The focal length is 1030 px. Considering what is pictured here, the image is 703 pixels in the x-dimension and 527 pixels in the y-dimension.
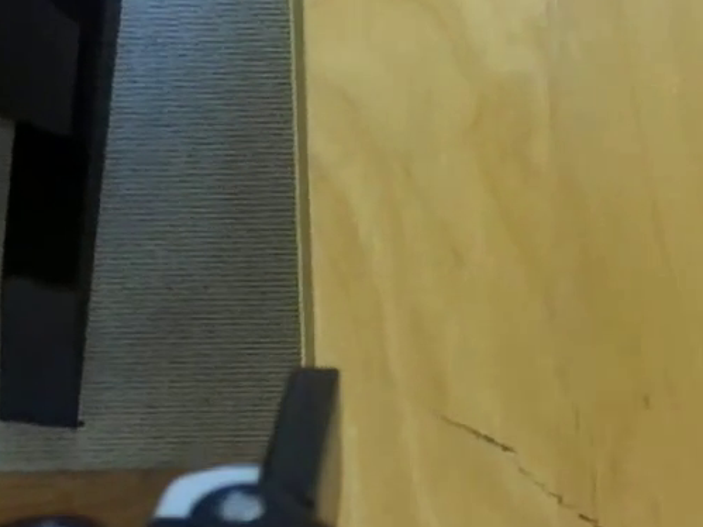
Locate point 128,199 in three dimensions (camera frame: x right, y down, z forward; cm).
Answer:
(-22.5, -6.4, 107.5)

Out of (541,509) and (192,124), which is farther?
(192,124)

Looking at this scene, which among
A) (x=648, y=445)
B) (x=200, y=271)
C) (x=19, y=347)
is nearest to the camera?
(x=648, y=445)

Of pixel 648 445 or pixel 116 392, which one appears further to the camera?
pixel 116 392

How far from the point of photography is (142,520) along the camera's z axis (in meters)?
1.08

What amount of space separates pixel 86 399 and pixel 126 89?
1.051 feet

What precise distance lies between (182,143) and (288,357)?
0.797 ft

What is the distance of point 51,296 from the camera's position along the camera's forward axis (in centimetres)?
97.2

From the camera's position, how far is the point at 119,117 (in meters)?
1.08

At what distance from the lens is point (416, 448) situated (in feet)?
0.92

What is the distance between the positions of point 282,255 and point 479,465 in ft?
2.59

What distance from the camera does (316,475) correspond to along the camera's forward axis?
5.00 inches

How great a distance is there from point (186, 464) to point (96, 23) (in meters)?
0.44

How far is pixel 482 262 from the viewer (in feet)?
0.91

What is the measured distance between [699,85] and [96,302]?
88.7 centimetres

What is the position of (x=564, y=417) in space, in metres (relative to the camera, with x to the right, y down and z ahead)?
(0.058, 0.042, 0.275)

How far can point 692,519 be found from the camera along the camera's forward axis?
27.1cm

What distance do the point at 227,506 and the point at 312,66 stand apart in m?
0.19

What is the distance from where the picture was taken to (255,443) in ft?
3.48

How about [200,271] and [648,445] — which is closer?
[648,445]

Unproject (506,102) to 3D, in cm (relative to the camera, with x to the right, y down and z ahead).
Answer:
(4.2, -4.3, 27.8)

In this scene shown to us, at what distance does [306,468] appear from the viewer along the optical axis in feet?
0.41

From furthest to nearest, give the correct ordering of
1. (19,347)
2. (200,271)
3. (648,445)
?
(200,271)
(19,347)
(648,445)
